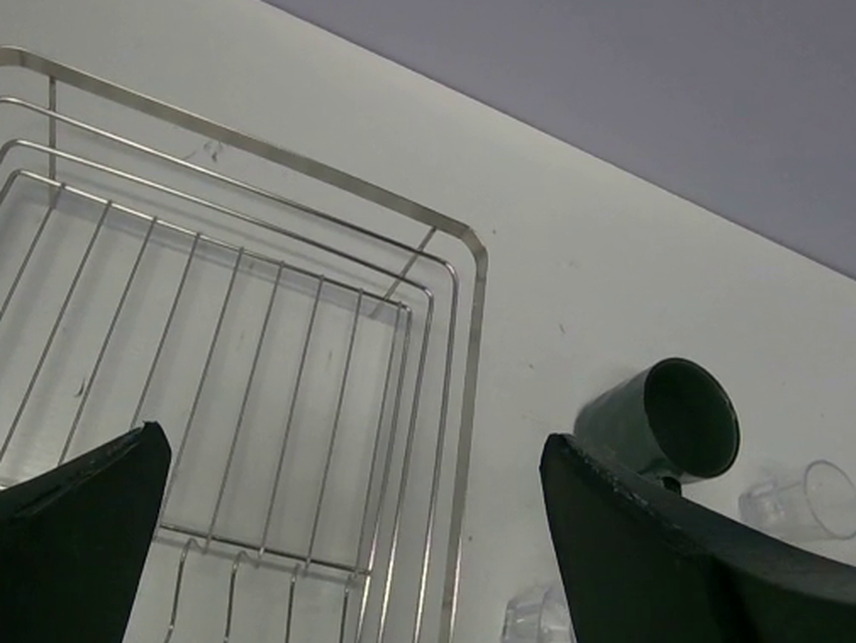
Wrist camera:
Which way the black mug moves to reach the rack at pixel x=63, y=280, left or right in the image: left.
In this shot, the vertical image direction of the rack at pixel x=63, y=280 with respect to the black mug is up.
